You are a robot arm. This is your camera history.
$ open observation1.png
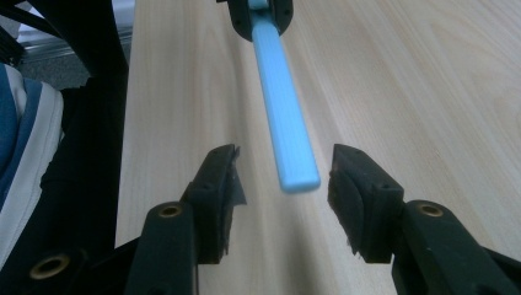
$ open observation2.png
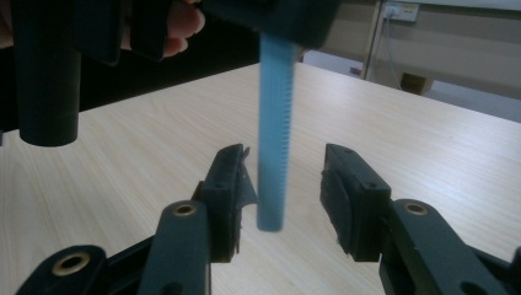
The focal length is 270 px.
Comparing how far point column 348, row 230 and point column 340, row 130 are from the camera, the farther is point column 340, row 130.
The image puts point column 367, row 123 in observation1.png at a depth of one hundred seventy-two millimetres.
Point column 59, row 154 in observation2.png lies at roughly three hundred seven millimetres from the camera.
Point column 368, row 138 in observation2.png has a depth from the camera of three hundred thirty-three millimetres.
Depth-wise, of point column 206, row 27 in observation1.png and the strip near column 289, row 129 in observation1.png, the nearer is the strip near column 289, row 129 in observation1.png.
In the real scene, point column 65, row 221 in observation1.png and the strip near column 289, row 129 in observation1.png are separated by one hundred seventy-six millimetres, point to point.
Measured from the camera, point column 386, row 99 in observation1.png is one hundred seventy-nine millimetres away.
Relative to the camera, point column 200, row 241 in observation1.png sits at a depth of seventy-two millimetres.
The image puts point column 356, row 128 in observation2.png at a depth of three hundred fifty-four millimetres.
